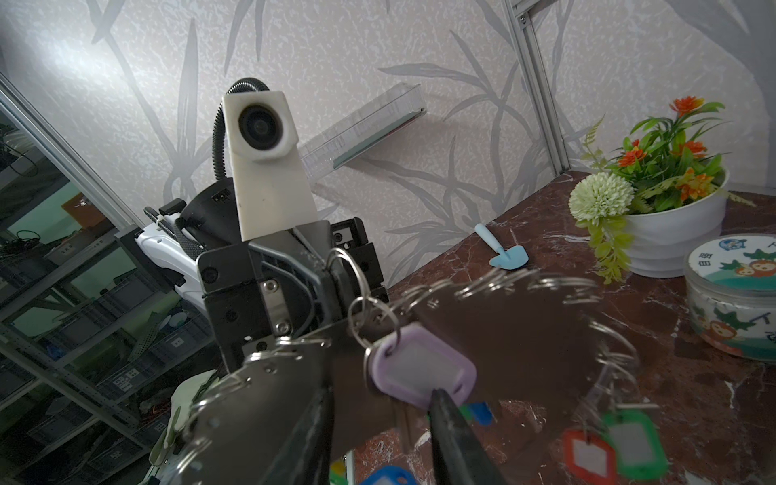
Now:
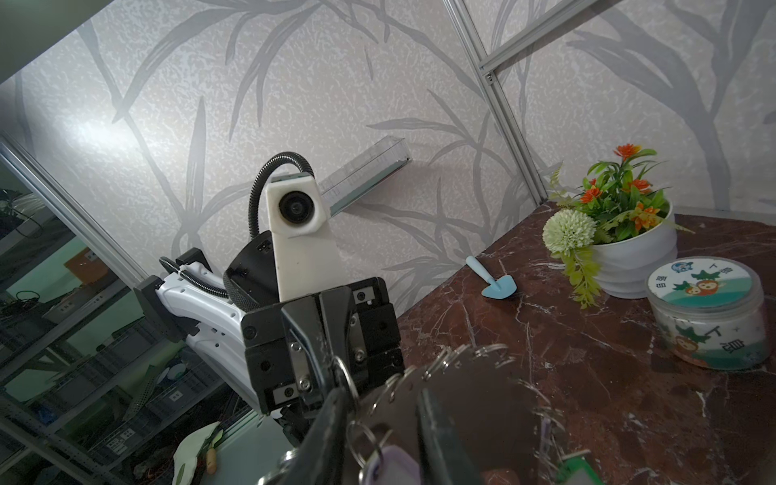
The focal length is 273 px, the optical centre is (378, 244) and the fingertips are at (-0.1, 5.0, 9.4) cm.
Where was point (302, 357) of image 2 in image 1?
[278, 299]
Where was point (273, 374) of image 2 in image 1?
[241, 326]
